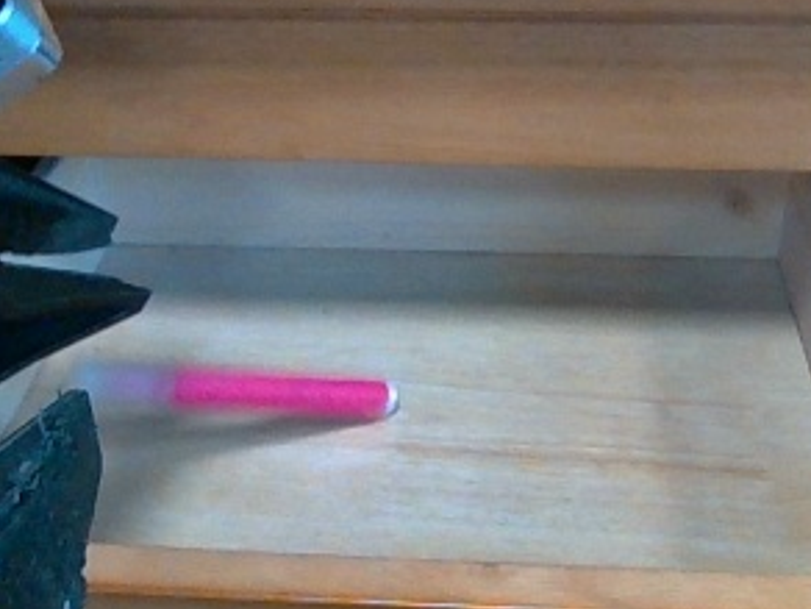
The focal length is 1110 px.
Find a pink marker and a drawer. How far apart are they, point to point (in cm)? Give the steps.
Pink marker: pixel (123, 382), depth: about 46.8 cm
Drawer: pixel (406, 590), depth: about 25.4 cm
Gap across the image: about 12.7 cm
Depth gap = 46.8 - 25.4 = 21.4 cm
Straight-line distance = sqrt(gap across the image^2 + depth gap^2) = sqrt(12.7^2 + 21.4^2) = 24.9 cm
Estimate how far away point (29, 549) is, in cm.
8.3
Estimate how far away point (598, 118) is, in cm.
39.6
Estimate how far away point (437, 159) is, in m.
0.41
